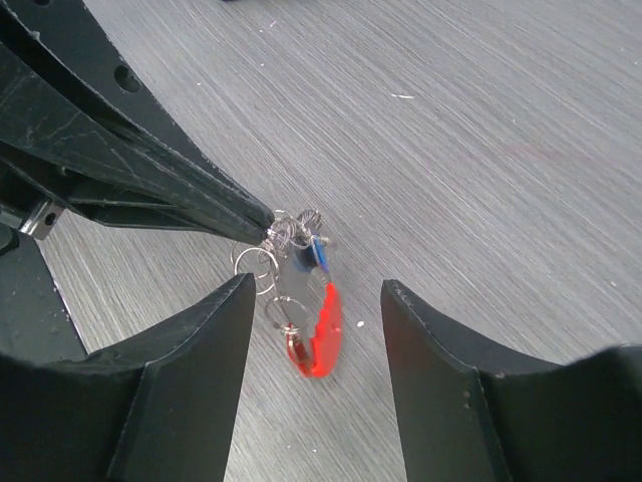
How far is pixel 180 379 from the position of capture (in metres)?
0.07

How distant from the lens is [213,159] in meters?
0.39

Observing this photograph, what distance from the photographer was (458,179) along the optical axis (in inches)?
14.15

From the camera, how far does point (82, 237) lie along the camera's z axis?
35.9 centimetres

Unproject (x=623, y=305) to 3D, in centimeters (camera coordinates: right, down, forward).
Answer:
(23.5, 5.1, 30.3)

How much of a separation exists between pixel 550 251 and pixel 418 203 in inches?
4.54

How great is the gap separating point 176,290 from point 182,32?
12.70 inches

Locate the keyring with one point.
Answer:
(290, 251)

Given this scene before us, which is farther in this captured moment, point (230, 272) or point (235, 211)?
point (230, 272)

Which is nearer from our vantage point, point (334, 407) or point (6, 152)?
point (6, 152)

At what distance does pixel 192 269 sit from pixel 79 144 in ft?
0.74

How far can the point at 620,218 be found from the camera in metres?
0.33

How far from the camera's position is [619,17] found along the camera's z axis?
1.414 feet

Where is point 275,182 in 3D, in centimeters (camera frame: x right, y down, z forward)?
(-4.4, -5.5, 37.1)

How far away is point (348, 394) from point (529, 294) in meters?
0.16

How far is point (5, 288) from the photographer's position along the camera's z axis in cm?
34.1

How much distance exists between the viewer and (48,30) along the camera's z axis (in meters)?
0.11

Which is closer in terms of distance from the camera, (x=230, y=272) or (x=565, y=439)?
(x=565, y=439)
